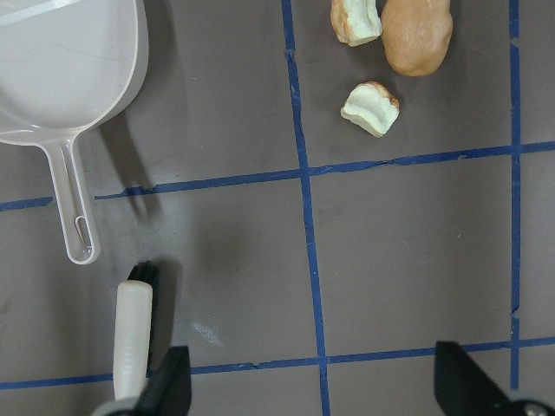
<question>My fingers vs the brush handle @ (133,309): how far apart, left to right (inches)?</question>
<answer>Left: 6.8 inches.</answer>
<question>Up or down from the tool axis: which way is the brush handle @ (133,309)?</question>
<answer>Down.</answer>
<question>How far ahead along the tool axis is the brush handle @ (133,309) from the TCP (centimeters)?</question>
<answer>27.3 centimeters.</answer>
